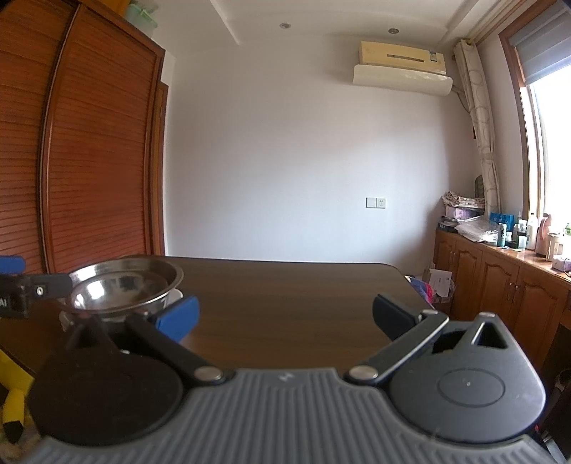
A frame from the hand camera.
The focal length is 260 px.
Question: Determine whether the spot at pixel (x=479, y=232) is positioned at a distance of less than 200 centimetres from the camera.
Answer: yes

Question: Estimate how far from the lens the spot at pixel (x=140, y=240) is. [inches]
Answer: About 48.6 inches.

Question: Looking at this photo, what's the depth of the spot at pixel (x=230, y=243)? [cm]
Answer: 220.8 centimetres, roughly.

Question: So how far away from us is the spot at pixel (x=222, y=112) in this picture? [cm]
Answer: It's about 203.5 centimetres away.

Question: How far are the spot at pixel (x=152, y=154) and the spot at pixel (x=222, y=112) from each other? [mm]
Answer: I get 1015 millimetres.

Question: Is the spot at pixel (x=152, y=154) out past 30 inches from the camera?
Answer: yes

